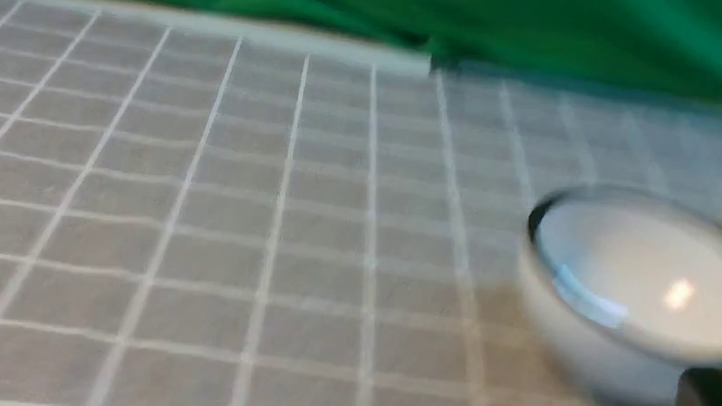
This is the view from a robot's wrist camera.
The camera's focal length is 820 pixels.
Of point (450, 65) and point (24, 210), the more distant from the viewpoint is point (450, 65).
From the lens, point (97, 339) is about 33.0 cm away.
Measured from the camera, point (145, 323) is 34.2 cm away.
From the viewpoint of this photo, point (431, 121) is 54.6 cm away.
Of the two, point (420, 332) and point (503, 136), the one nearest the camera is point (420, 332).
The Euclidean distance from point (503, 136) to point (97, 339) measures 30.9 cm.
